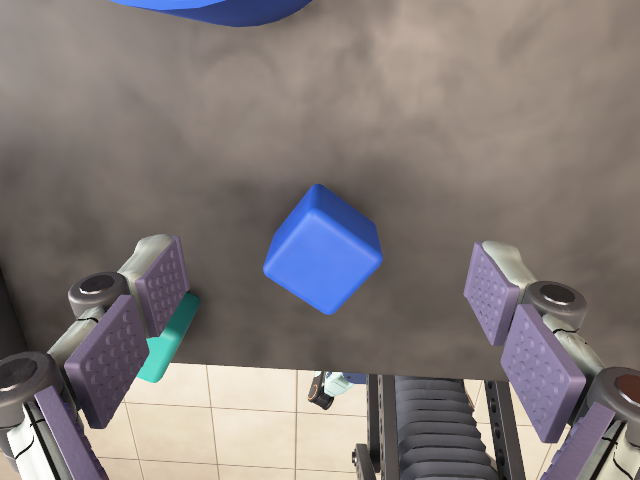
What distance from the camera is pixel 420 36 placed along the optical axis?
0.518 ft

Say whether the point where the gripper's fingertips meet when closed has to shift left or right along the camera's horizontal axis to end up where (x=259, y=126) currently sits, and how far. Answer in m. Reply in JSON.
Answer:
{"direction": "left", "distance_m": 0.029}

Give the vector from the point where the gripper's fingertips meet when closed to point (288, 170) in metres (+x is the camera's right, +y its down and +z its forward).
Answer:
(-0.017, -0.042, 0.044)

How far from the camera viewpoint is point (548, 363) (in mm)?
91

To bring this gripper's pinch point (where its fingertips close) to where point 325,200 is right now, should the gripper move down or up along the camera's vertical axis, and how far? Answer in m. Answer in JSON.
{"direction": "up", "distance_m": 0.027}

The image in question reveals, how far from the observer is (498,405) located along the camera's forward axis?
0.63 meters

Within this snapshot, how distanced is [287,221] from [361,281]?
0.04 metres

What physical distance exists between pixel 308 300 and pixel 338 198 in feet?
0.16

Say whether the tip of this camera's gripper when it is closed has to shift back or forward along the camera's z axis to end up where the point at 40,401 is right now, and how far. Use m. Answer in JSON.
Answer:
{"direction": "back", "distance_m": 0.062}

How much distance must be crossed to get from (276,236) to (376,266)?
5.0cm

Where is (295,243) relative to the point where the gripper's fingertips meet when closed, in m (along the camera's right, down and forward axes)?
(-0.012, -0.009, 0.018)

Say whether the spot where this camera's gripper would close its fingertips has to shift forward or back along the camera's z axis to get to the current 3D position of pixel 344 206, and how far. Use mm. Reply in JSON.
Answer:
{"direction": "forward", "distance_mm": 38}

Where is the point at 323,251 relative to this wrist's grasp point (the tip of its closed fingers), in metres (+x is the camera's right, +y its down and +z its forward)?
(-0.001, -0.005, 0.019)

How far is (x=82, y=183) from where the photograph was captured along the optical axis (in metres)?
0.19

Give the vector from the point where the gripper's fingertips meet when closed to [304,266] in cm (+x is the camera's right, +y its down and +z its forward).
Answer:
(-0.8, 0.1, 2.2)

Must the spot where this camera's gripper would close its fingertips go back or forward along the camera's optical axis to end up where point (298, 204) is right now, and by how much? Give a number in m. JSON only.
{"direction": "forward", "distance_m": 0.044}

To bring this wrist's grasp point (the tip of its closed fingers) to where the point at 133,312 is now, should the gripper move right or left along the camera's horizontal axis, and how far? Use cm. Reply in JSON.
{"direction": "left", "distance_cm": 5.3}

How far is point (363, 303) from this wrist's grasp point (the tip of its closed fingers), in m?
0.08

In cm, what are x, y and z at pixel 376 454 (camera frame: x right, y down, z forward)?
(11.3, 42.8, 79.2)

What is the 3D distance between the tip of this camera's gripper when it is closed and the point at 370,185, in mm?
62
